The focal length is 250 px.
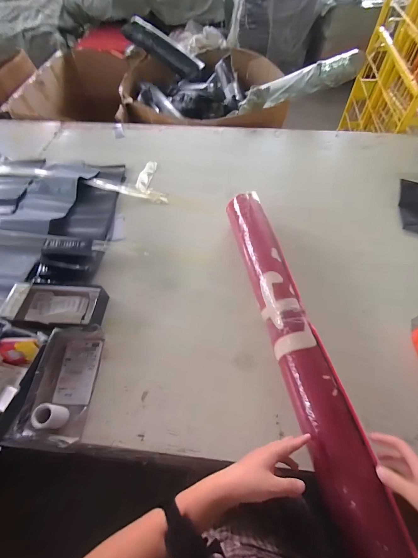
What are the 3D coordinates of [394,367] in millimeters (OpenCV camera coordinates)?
(426, 202, 575)

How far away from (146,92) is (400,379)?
1.70m

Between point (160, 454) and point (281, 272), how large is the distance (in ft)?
1.52

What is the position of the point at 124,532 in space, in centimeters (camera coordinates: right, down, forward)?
(-10.7, 32.2, 31.9)

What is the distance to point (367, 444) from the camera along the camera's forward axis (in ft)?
1.36

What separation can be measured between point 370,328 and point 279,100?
1.26m

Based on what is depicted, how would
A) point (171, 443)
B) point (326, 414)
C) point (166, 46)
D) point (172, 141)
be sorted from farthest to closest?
point (166, 46) > point (172, 141) > point (171, 443) > point (326, 414)

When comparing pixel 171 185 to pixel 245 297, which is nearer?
pixel 245 297

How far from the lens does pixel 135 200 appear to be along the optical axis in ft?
2.83

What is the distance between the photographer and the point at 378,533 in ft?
1.20

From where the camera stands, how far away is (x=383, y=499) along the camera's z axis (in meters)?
0.38

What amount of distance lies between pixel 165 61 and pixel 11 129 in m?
1.03

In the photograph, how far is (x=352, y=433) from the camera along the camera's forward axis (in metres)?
0.43

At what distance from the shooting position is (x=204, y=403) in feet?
1.78

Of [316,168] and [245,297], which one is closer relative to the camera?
[245,297]

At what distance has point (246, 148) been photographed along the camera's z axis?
1.06 meters

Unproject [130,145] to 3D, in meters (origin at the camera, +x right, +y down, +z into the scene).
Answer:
(-0.324, -0.553, 1.041)

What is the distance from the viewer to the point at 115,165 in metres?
0.96

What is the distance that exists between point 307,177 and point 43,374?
105.1 centimetres

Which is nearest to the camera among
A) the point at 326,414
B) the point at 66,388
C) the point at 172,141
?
the point at 326,414

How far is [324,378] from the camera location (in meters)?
0.47

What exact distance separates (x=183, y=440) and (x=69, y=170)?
95.1 cm
